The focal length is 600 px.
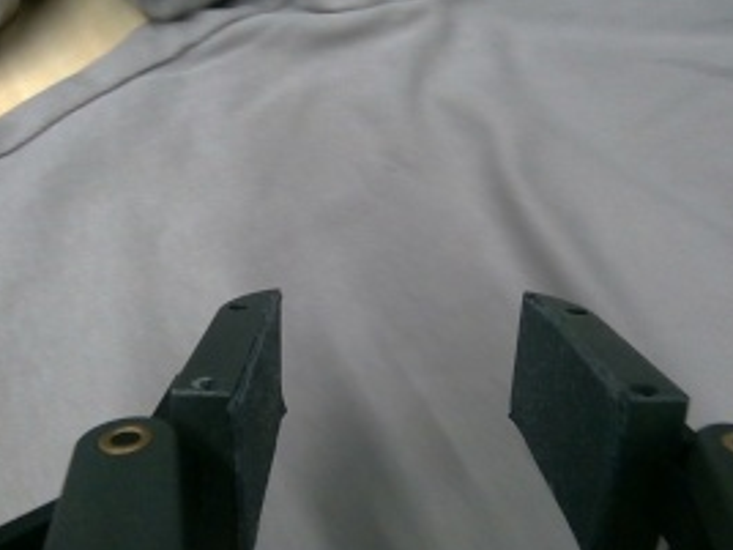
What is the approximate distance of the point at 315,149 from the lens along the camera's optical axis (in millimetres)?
162

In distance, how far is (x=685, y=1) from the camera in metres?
0.192

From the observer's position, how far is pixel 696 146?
167 mm

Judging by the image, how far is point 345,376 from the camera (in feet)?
0.443

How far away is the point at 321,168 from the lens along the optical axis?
15.9cm

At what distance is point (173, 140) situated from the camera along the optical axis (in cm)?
16.1

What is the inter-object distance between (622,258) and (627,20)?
0.084m

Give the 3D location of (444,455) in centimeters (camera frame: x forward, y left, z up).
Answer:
(12.8, -1.7, -3.9)

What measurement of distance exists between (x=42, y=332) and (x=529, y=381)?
11.0 centimetres

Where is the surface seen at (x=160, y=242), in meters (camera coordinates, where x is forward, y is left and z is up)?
(0.148, 0.052, 0.008)

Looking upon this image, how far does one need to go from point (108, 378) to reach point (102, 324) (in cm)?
1.4

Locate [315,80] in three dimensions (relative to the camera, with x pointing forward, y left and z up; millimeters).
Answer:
(172, 15, 56)

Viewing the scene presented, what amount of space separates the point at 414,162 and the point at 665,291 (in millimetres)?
70

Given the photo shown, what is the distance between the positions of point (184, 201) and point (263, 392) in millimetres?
83

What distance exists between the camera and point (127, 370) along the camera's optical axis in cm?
13.3

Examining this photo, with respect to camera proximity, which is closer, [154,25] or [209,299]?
[209,299]

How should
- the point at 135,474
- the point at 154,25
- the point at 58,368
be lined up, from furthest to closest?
the point at 154,25, the point at 58,368, the point at 135,474

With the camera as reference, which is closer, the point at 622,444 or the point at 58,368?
the point at 622,444

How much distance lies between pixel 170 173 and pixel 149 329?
0.044 metres

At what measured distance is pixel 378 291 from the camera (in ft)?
0.474

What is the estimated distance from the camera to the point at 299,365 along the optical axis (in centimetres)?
13.6

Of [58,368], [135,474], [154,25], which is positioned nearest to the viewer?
[135,474]

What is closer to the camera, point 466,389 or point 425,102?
point 466,389
